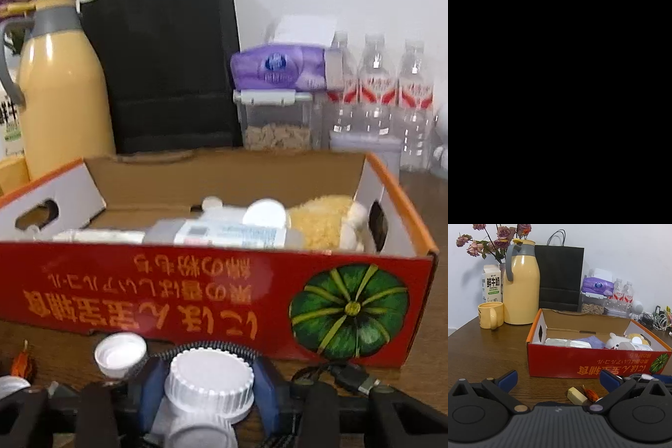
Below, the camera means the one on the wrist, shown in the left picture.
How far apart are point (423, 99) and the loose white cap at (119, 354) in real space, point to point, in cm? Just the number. 55.8
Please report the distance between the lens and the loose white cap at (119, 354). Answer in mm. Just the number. 192
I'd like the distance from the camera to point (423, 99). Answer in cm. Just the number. 50.0
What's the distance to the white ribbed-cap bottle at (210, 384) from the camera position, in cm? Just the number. 11.9
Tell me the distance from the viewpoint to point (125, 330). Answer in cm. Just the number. 20.9
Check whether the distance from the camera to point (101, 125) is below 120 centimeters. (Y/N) Y
